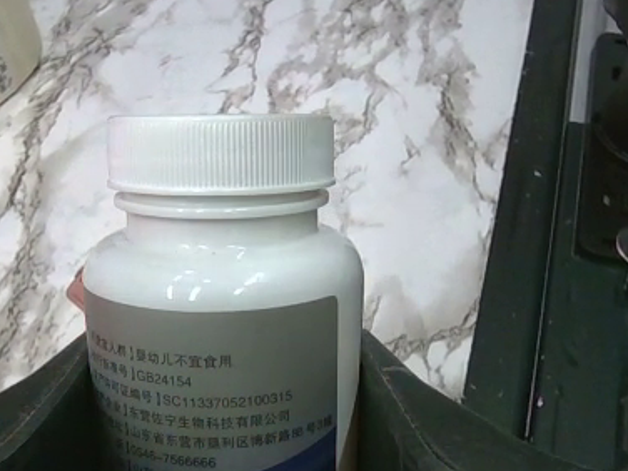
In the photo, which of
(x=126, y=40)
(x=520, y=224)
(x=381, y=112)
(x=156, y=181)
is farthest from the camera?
(x=126, y=40)

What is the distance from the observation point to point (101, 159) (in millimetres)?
439

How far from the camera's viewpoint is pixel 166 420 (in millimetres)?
98

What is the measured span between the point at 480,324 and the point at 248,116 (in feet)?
0.988

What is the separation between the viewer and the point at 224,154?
0.096 m

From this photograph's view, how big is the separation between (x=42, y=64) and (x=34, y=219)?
15.2 centimetres

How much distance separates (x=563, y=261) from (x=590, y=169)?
67 millimetres

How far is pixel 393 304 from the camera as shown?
376 mm

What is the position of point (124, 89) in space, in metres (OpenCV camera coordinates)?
(-0.140, -0.108, 0.478)

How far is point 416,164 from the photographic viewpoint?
17.17 inches

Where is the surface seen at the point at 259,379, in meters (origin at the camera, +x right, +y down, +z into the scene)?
(-0.008, 0.022, 0.097)

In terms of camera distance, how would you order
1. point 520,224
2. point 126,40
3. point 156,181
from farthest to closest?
point 126,40 > point 520,224 > point 156,181

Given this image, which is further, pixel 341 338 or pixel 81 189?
pixel 81 189

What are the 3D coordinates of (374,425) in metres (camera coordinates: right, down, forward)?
(0.010, 0.031, 0.107)

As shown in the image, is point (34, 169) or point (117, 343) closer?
point (117, 343)

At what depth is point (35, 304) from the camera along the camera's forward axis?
1.226 ft

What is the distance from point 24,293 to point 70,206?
0.067m

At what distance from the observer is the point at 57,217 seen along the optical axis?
0.410 m

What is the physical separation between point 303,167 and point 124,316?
0.036m

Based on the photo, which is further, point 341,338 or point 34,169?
point 34,169

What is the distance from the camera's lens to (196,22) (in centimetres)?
52.2

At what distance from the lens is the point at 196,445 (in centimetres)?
9.8

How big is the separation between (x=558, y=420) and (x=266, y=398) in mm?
284
